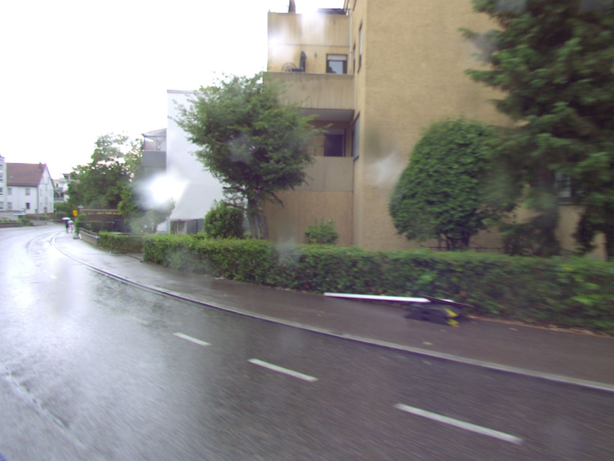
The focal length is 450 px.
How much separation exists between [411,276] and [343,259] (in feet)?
4.73

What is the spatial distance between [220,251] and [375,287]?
16.0 ft

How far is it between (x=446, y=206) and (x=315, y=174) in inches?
266

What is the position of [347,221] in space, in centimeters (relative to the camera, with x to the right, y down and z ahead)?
(142, -30, 1550)

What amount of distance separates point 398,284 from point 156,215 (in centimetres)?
1947

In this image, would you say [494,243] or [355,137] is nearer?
[494,243]

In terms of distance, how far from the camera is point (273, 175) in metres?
11.6

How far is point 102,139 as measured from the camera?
73235 mm

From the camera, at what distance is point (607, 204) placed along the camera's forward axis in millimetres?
7272

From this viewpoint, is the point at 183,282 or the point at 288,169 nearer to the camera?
the point at 288,169

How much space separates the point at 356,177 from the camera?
47.3ft

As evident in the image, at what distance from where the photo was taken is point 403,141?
42.2 ft

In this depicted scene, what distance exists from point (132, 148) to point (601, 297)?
77.5m

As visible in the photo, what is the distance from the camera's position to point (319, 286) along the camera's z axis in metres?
9.38

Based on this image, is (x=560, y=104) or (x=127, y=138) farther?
(x=127, y=138)

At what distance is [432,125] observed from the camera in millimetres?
10307

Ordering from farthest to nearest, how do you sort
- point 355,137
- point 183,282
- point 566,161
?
1. point 355,137
2. point 183,282
3. point 566,161

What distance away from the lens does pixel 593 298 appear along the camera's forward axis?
5.63 m

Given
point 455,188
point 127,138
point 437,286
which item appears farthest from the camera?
point 127,138

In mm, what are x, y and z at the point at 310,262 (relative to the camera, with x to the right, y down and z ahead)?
(78, 640, 9192)

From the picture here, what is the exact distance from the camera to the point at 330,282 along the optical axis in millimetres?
9084

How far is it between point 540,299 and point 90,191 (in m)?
76.2

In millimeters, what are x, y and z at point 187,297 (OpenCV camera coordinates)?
(-3585, 1951, 13752)
